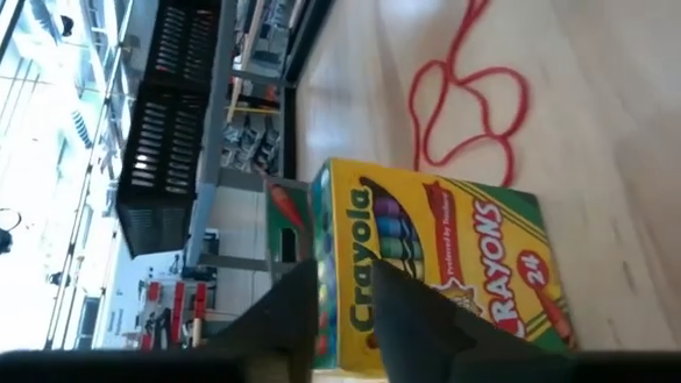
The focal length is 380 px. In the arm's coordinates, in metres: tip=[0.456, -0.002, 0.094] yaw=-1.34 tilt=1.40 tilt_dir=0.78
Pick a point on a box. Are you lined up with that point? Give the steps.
Box: pixel (454, 228)
Going straight down, the gripper lands at: (598, 317)
Gap right in the picture ~ -0.003 m
Gap up in the picture ~ 0.030 m
Picture right, in the arm's axes = (cos(yaw), sin(yaw)) = (cos(-1.34), sin(-1.34)) = (0.229, -0.973)
Picture up, in the arm's axes = (-sin(yaw), cos(yaw)) = (0.973, 0.229)
Move = gap right * picture right + gap up * picture up = -0.003 * (0.229, -0.973) + 0.030 * (0.973, 0.229) = (0.029, 0.010) m
Goal = tip + move = (0.456, -0.002) + (0.029, 0.010) = (0.485, 0.008) m
Distance to move = sqrt(0.029**2 + 0.010**2) = 0.031 m
Lined up (within 0.02 m)? 0.031 >= 0.02, so no
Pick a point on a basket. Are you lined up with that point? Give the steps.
Basket: pixel (157, 193)
Going straight down, the gripper lands at: (598, 317)
Gap right in the picture ~ -0.145 m
Gap up in the picture ~ 0.127 m
Picture right, in the arm's axes = (cos(yaw), sin(yaw)) = (cos(-1.34), sin(-1.34)) = (0.229, -0.973)
Picture up, in the arm's axes = (-sin(yaw), cos(yaw)) = (0.973, 0.229)
Move = gap right * picture right + gap up * picture up = -0.145 * (0.229, -0.973) + 0.127 * (0.973, 0.229) = (0.090, 0.170) m
Goal = tip + move = (0.456, -0.002) + (0.090, 0.170) = (0.546, 0.168) m
Distance to move = sqrt(0.090**2 + 0.170**2) = 0.192 m
Lined up (within 0.02 m)? 0.192 >= 0.02, so no
